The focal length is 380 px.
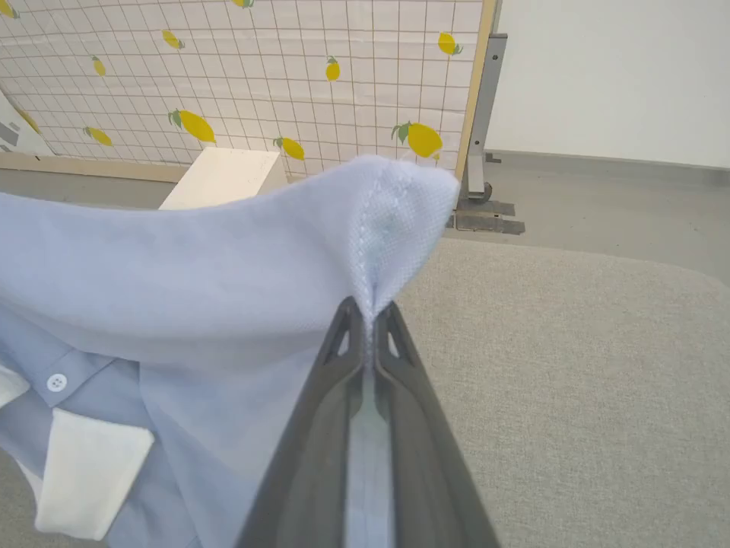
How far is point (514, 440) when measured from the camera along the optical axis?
0.315 metres

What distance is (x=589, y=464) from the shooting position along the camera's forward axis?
0.996ft

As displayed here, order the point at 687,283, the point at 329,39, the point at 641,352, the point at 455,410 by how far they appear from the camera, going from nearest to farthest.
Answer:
the point at 455,410
the point at 641,352
the point at 687,283
the point at 329,39

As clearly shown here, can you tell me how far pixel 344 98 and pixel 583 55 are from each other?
0.524 metres

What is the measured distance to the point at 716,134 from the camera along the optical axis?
86.7 cm

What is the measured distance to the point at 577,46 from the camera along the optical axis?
788mm

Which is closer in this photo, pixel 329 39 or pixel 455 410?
pixel 455 410

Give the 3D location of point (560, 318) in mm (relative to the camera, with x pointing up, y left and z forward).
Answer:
(-46, -200, 388)

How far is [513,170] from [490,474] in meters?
0.915

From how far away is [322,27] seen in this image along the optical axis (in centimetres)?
69.3

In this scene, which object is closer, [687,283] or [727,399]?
[727,399]

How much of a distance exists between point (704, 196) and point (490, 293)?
918mm

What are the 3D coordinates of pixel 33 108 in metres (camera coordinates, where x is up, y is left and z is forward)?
(0.464, 0.927, 0.978)

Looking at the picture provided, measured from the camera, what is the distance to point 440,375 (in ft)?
1.140

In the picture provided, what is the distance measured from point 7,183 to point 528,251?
1.591 meters

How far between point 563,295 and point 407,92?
0.542 meters

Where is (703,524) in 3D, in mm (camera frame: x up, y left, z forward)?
(-192, -260, 279)

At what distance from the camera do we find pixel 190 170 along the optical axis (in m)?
0.919

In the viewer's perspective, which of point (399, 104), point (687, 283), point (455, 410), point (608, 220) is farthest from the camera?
point (608, 220)

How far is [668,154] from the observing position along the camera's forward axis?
933 millimetres

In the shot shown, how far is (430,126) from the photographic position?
0.807m

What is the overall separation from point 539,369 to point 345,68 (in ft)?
2.196
